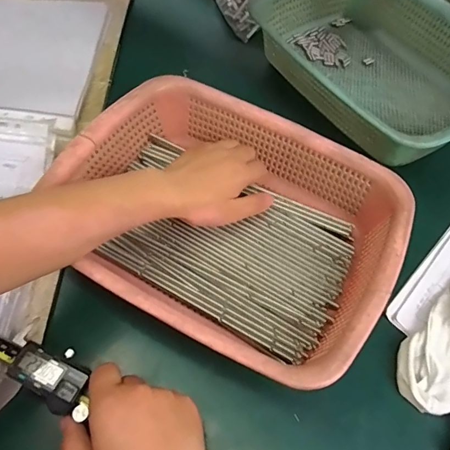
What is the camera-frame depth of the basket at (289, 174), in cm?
39.7
